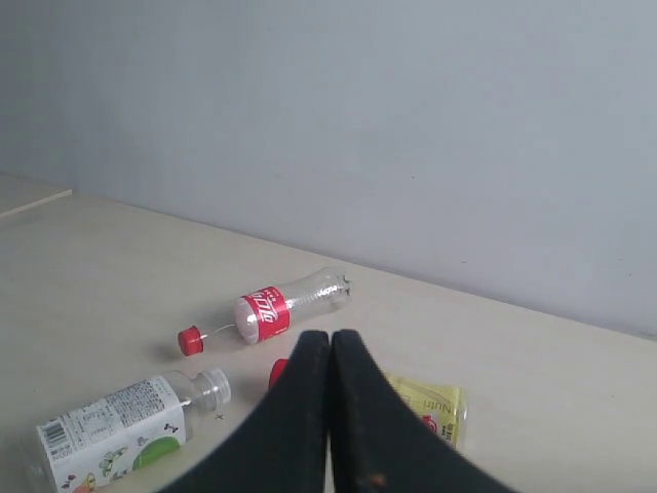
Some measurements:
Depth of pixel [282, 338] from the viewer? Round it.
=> Roughly 65 cm from the viewpoint.
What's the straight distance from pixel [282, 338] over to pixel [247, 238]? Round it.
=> Approximately 29 cm.
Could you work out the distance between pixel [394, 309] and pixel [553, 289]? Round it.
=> Around 23 cm.
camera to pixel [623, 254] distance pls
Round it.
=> Approximately 67 cm.
